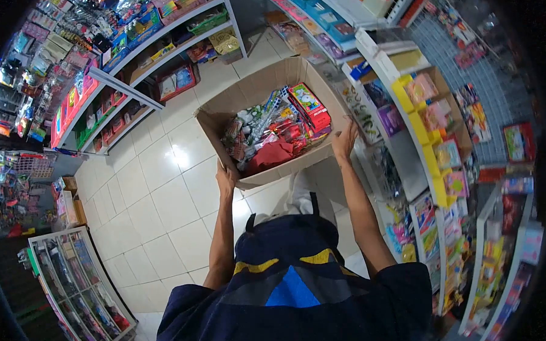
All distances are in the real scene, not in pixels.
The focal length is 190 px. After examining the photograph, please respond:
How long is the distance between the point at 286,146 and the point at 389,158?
83.0 cm

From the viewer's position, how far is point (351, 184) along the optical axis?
1.553 feet

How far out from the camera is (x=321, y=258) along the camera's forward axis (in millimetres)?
314

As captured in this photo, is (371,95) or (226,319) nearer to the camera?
(226,319)

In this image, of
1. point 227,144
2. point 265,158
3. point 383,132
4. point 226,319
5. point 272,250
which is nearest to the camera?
point 226,319

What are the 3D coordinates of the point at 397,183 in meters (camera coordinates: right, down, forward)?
(0.866, 0.077, 1.094)

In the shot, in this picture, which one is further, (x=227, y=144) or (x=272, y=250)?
(x=227, y=144)

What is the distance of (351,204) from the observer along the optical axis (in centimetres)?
45.3

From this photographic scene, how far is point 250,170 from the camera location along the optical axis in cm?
72.3

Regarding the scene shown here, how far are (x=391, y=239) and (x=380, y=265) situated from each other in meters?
1.182

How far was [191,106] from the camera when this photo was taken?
1.429 m

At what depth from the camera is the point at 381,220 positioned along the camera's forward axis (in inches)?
50.76

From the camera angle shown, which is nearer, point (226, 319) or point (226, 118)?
point (226, 319)

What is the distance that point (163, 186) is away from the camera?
142.0 centimetres

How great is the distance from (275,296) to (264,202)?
1138mm

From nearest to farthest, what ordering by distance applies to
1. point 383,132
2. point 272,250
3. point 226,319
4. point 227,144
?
point 226,319 → point 272,250 → point 227,144 → point 383,132

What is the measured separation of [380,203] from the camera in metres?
1.262

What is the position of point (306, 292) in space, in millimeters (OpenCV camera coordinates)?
(51, 175, 227)

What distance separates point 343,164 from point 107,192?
217.2 cm

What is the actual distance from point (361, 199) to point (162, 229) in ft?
5.254

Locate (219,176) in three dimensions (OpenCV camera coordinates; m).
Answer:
(-0.169, 0.020, 0.577)

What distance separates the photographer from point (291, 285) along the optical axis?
253 mm

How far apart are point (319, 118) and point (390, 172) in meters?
0.755
